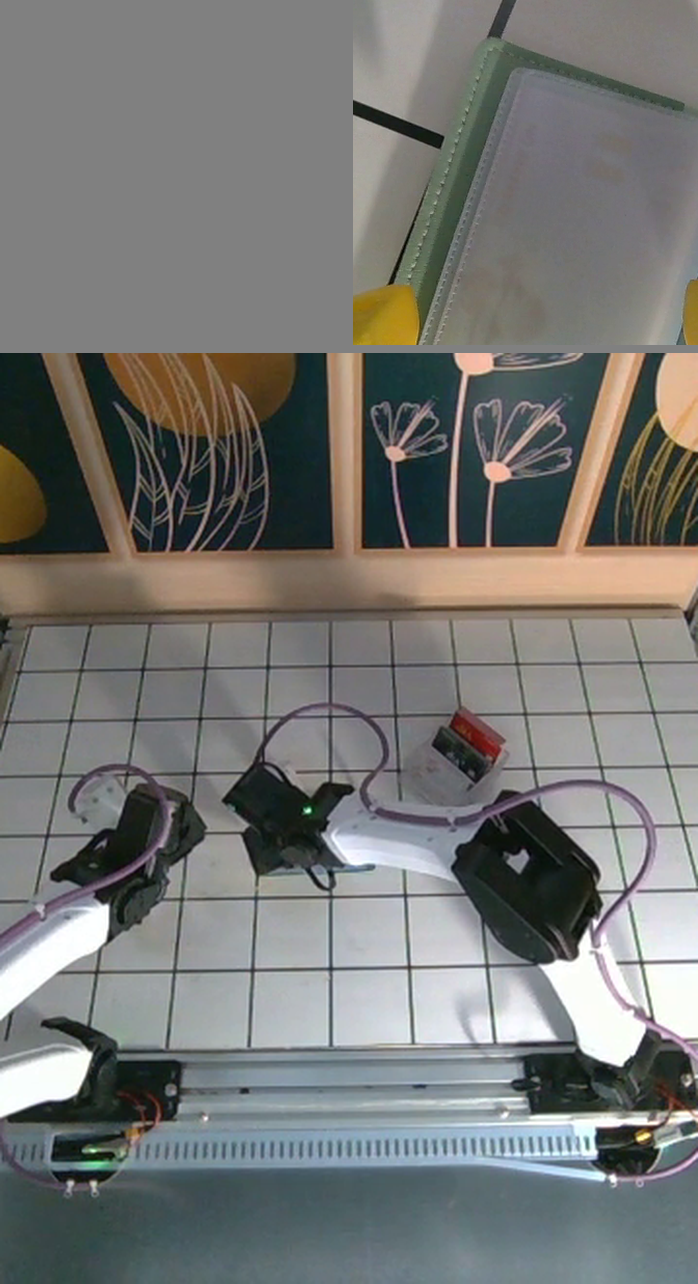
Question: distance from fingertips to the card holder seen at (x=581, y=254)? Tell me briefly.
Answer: Distance from the claw tips to the card holder seen at (x=581, y=254) is estimated at 2.4cm.

